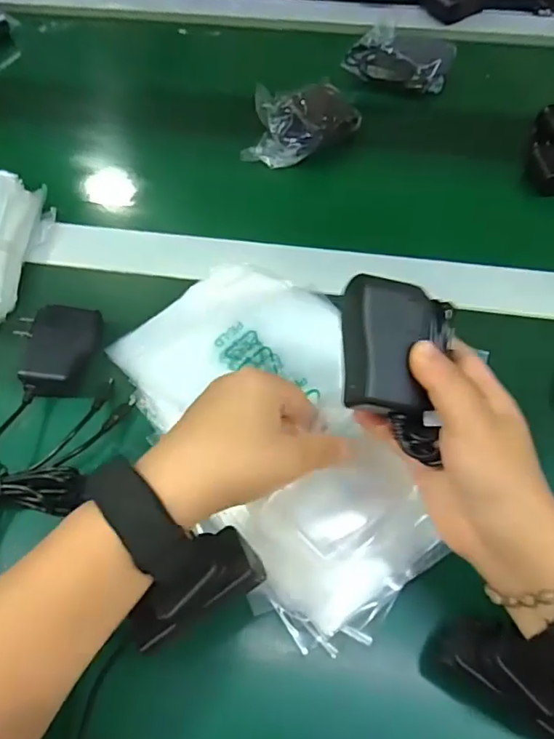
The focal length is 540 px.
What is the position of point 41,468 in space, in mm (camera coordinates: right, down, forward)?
(-157, 66, 361)

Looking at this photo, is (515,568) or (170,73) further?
(170,73)

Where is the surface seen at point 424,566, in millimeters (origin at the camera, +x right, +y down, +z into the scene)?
(91, 122, 334)

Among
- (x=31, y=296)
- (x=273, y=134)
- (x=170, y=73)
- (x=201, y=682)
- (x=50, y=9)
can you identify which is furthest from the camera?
(x=170, y=73)

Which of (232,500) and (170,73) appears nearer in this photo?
(232,500)

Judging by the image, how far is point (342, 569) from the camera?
0.330m

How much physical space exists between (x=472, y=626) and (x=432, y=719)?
0.199 feet

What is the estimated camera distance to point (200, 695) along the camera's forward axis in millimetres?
293

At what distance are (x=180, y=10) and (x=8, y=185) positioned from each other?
1.539 ft

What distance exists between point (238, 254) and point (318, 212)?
0.211 metres

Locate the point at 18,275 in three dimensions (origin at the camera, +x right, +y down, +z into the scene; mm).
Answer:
(-222, -81, 463)

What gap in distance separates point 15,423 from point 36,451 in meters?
0.027

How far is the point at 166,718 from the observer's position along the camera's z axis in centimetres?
28.5

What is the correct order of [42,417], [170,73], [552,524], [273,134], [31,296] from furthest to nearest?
[170,73] → [273,134] → [31,296] → [42,417] → [552,524]

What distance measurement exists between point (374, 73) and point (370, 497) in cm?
52.9

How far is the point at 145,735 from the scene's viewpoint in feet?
0.920

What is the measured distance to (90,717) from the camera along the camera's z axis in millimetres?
276

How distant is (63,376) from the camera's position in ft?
1.283

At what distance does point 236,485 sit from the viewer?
0.262m

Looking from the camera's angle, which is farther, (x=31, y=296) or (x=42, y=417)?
(x=31, y=296)

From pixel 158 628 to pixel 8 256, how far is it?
1.127ft

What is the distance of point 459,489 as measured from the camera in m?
0.271

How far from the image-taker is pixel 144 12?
772 mm
